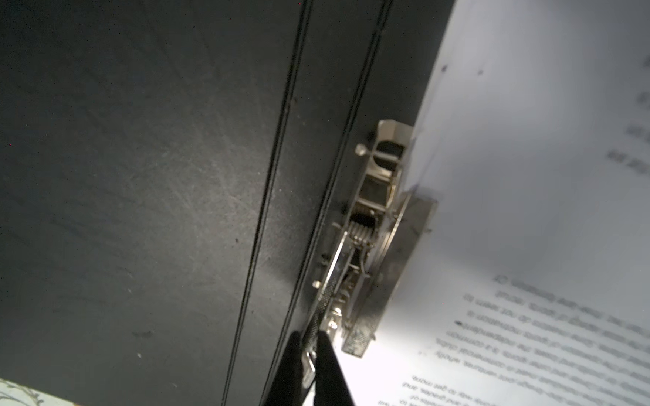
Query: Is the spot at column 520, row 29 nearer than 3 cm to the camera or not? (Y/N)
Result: N
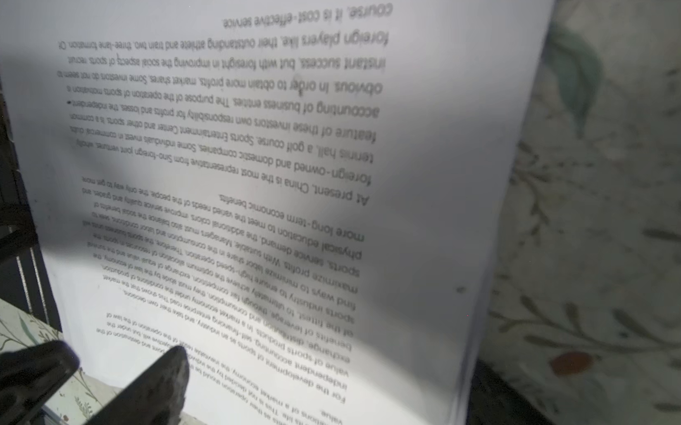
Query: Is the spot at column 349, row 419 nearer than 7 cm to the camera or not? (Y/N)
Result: N
